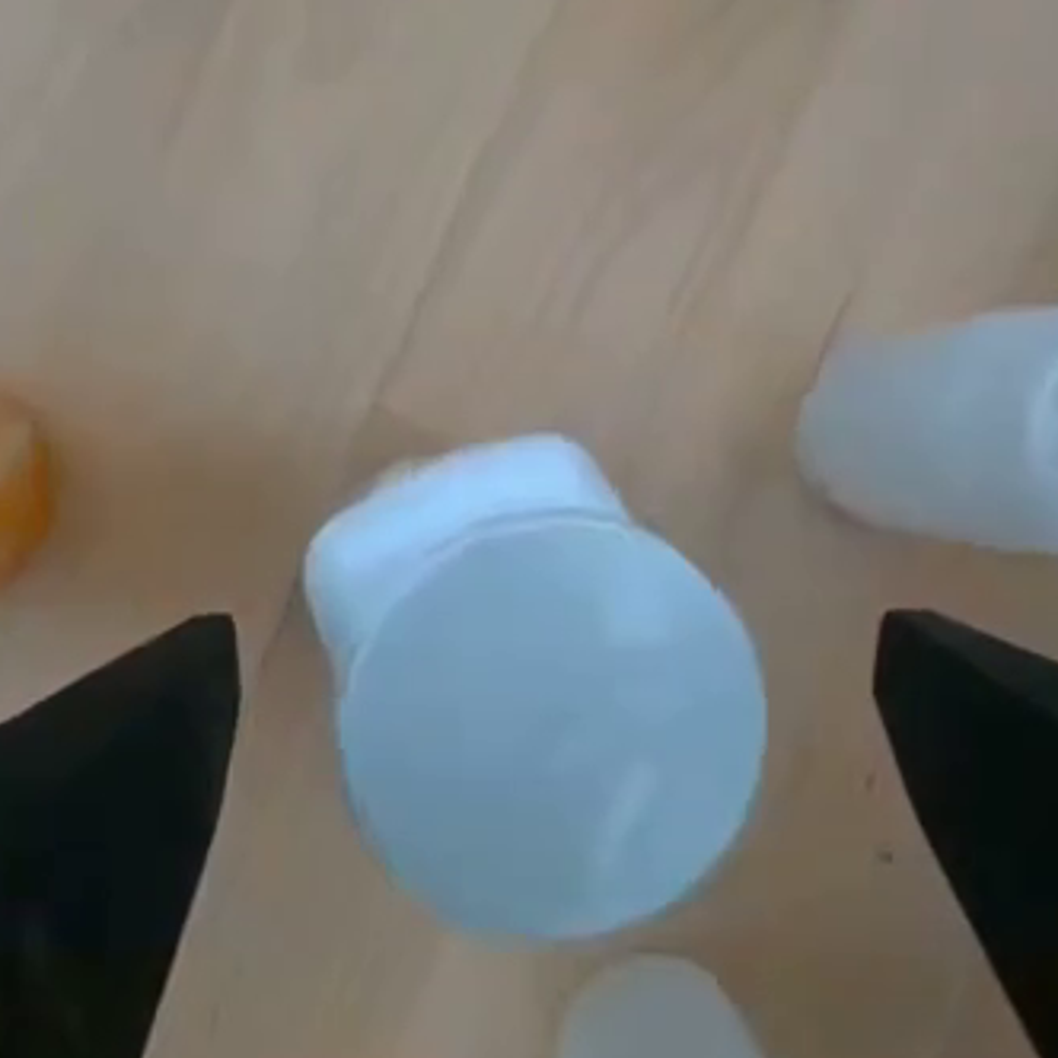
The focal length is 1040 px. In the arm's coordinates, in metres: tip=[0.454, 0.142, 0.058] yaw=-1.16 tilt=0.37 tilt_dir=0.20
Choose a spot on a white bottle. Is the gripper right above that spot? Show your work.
White bottle: pixel (1040, 428)
Going straight down, the gripper lands at: (560, 683)
Offset right in the image ≈ 0.057 m
Offset up in the image ≈ 0.028 m
Image right, in the arm's axes = (cos(yaw), sin(yaw)) = (cos(-1.16), sin(-1.16)) = (0.399, -0.917)
Image up, in the arm's axes = (-sin(yaw), cos(yaw)) = (0.917, 0.399)
Move = offset right × image right + offset up × image up = 0.057 × (0.399, -0.917) + 0.028 × (0.917, 0.399) = (0.048, -0.041) m
New position = tip + move = (0.454, 0.142) + (0.048, -0.041) = (0.502, 0.101) m
Distance to move = √(0.048² + (-0.041)²) = 0.063 m
Lined up (within 0.02 m)? 0.063 ≥ 0.02, so no
